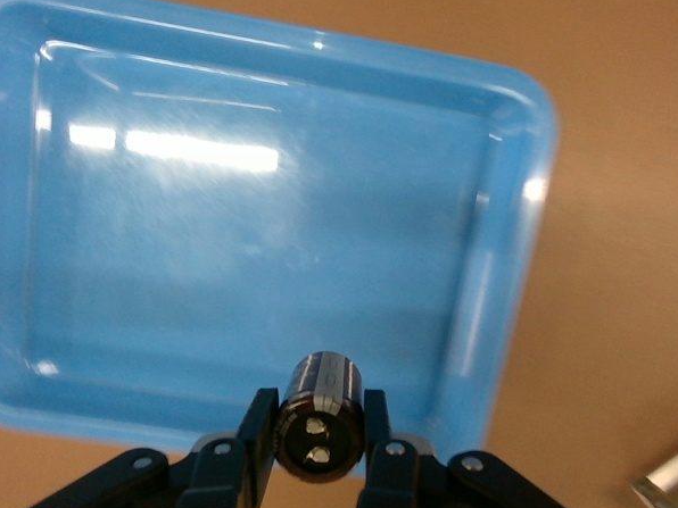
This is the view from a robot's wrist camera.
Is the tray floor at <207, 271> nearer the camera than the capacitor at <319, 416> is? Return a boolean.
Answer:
False
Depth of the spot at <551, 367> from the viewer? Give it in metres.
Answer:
0.310 metres.
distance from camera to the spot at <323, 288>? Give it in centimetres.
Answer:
29.7 centimetres.
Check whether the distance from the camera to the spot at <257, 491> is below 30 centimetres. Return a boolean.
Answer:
True
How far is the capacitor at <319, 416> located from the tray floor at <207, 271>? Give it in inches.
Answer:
7.1 inches.
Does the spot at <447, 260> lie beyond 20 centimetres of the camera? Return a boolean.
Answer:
True
